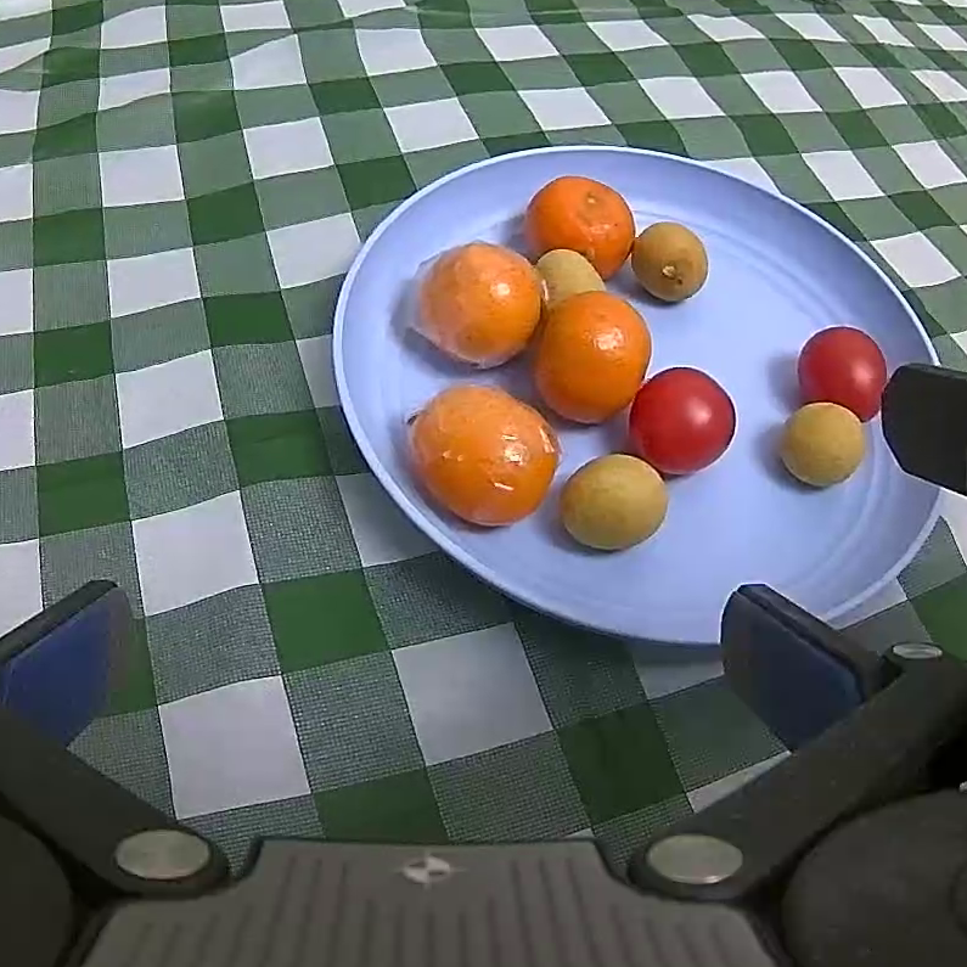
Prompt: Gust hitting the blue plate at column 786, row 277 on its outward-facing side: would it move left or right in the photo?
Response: left

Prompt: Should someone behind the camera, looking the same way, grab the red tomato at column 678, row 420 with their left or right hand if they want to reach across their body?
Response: left

